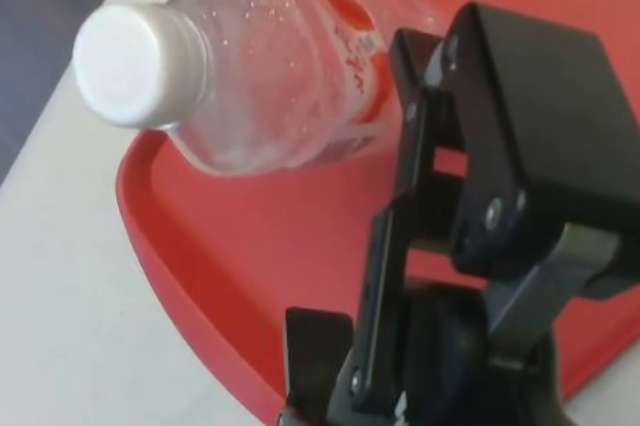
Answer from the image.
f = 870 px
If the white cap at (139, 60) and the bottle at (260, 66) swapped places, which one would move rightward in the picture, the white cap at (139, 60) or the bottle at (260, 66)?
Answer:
The white cap.
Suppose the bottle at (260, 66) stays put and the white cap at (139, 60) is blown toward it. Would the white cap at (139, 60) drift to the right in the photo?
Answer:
Yes.
